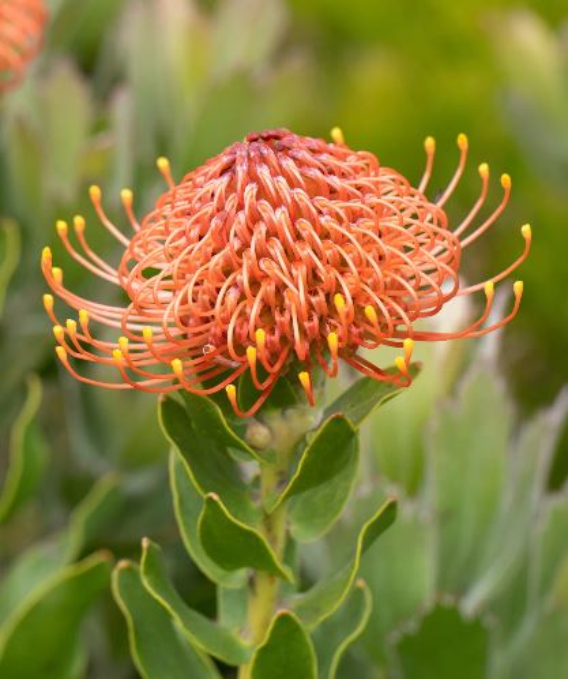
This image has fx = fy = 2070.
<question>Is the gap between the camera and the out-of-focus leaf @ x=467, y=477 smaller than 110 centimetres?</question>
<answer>yep</answer>
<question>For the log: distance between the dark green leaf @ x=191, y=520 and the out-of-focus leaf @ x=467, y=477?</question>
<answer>I get 109 millimetres.</answer>
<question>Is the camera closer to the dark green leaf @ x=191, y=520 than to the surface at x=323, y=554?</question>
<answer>yep</answer>
